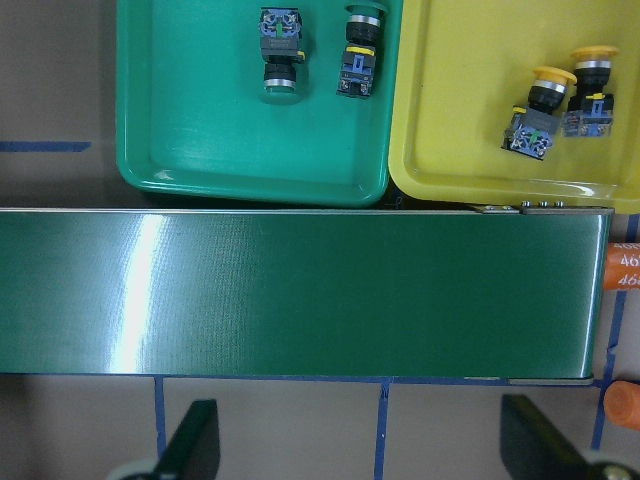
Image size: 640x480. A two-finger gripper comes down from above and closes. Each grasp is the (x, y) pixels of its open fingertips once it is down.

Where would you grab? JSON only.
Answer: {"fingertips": [[547, 59], [574, 148]]}

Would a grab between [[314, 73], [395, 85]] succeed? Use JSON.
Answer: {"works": true}

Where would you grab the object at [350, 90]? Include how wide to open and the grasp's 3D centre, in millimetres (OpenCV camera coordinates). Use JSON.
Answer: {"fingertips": [[328, 70], [382, 79]], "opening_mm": 51, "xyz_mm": [31, -152, 428]}

